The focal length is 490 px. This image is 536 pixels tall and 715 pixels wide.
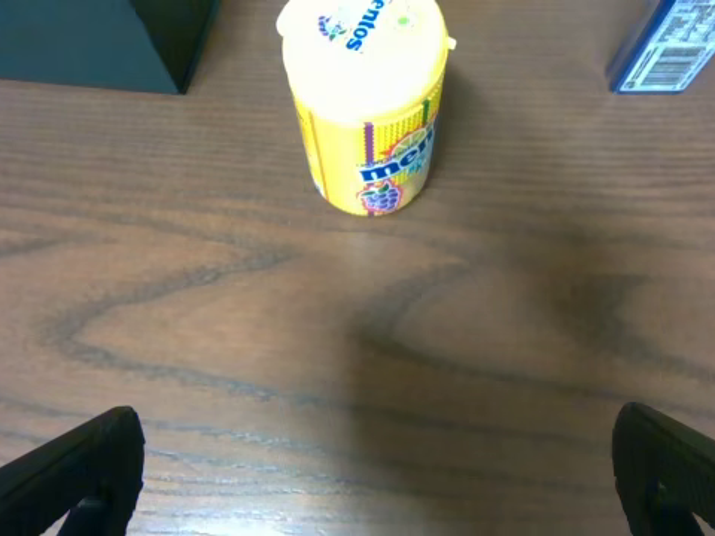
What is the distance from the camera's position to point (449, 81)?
0.852 ft

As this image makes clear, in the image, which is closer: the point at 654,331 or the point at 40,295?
the point at 654,331

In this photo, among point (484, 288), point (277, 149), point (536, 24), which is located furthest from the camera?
point (536, 24)

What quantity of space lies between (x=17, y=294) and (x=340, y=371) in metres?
0.155

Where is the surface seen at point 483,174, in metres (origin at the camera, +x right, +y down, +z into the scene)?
(0.062, -0.046, 0.237)

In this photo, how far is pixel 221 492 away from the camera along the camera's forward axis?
7.47 inches

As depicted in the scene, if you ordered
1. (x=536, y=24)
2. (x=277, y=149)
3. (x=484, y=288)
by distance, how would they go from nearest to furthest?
(x=484, y=288), (x=277, y=149), (x=536, y=24)

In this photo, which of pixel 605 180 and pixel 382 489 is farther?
pixel 605 180

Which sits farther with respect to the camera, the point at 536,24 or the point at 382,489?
the point at 536,24

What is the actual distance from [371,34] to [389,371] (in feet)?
0.421

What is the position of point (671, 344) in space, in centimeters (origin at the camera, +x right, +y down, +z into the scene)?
(13.4, 3.3, 20.1)

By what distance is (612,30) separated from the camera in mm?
268

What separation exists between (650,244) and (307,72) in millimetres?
172

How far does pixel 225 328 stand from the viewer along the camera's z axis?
0.214 meters

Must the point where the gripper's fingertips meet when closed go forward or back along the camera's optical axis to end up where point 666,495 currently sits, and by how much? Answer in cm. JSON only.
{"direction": "back", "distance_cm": 2.0}

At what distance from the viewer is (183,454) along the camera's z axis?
0.196 m

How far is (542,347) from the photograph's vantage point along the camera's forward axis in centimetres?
20.3

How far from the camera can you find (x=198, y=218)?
0.772 feet

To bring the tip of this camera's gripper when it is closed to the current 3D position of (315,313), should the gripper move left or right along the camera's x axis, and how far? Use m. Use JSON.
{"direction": "left", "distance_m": 0.021}

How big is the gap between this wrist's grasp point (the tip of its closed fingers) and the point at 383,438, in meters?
0.105

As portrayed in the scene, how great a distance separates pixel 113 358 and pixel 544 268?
0.194 metres

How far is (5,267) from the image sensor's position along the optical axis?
231 mm

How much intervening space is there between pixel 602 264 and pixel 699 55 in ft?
0.369

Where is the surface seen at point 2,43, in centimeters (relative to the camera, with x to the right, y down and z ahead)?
(-17.9, -11.3, 24.6)

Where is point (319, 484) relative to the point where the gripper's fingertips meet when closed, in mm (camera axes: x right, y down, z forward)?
(-17, 50, 94)

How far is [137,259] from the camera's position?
0.751 ft

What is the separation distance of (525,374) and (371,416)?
0.217 feet
